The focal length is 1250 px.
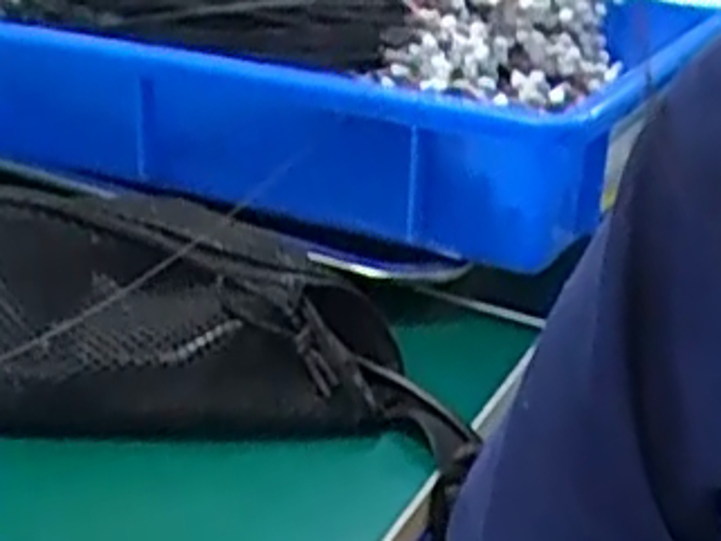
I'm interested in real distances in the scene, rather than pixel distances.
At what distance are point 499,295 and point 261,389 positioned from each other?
0.138 metres

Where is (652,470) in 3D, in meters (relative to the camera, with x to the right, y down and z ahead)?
(0.067, 0.046, 0.292)

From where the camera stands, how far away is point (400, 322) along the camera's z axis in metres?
0.547

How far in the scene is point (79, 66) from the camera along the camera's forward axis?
0.594 meters

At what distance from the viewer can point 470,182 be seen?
1.719 ft

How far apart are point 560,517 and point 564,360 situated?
4.0 cm

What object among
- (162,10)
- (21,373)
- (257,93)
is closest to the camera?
(21,373)

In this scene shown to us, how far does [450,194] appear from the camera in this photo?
1.739ft

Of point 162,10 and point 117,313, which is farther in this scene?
point 162,10

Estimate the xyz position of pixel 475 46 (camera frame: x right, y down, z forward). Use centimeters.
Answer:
(5.3, -10.4, 58.1)

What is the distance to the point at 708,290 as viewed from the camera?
0.274 meters

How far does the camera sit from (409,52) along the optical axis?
566 mm

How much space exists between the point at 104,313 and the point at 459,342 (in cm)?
16.9

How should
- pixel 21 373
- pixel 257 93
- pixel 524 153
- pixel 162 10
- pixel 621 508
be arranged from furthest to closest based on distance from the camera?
pixel 162 10 → pixel 257 93 → pixel 524 153 → pixel 21 373 → pixel 621 508

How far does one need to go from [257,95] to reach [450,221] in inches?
4.19

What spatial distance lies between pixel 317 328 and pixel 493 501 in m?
0.143

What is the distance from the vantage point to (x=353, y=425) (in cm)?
46.8

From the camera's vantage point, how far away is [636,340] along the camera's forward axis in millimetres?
291

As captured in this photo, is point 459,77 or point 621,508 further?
point 459,77

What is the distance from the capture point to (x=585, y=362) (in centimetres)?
30.5

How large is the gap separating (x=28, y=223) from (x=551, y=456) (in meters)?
0.235

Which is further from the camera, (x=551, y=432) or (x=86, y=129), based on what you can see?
(x=86, y=129)

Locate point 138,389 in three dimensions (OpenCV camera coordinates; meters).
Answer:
(-0.081, 0.043, 0.452)
